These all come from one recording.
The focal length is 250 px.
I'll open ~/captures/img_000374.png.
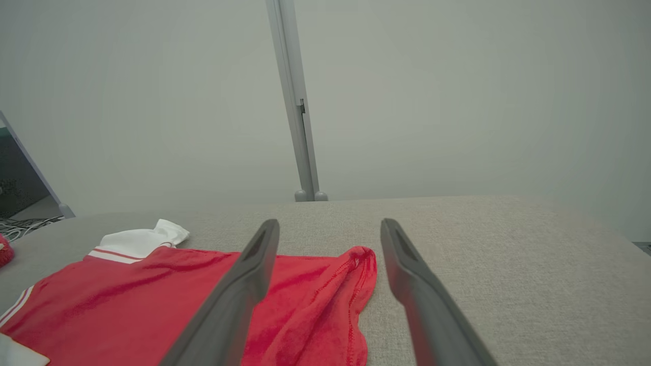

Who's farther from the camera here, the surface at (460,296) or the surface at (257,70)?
The surface at (257,70) is deeper.
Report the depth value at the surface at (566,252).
27.9 cm from the camera.
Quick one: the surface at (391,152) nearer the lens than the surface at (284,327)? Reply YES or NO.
NO
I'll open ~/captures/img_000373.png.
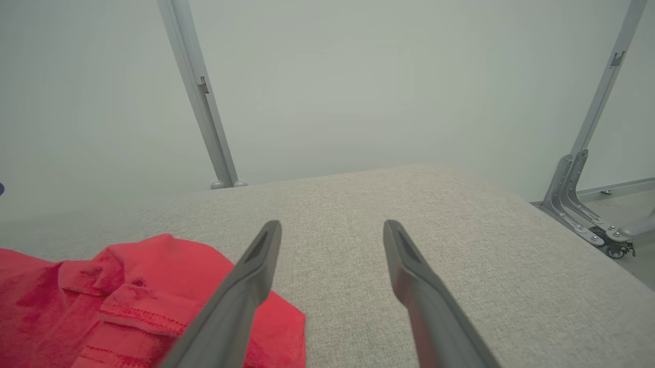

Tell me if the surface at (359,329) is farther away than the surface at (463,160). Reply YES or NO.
NO
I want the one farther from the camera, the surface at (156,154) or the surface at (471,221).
It's the surface at (156,154).
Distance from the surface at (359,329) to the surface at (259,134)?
Best guess: 56.3 cm.
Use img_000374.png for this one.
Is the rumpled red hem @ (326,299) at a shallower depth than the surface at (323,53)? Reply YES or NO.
YES
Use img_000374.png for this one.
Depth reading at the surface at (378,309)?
The surface at (378,309) sits about 23.3 cm away.
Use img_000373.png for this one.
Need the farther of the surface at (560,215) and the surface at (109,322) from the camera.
The surface at (560,215), it's more distant.
